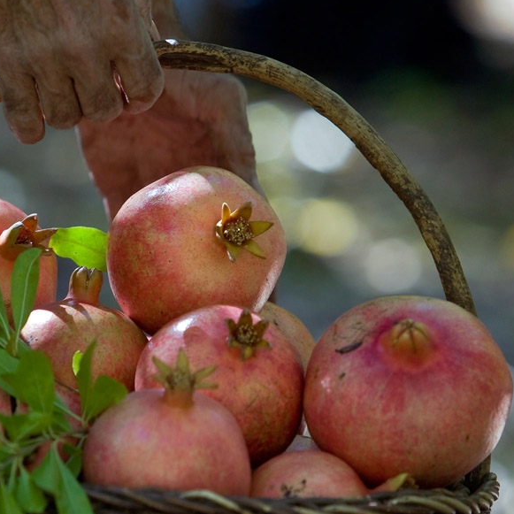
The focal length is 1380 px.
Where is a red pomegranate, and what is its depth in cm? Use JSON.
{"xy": [408, 391], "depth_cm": 64.5}
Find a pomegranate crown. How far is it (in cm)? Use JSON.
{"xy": [240, 231], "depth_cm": 71.2}
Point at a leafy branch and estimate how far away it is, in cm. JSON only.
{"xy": [3, 440], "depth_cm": 61.2}
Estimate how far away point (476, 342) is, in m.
0.662
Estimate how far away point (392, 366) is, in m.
0.651
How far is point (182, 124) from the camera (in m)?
0.937
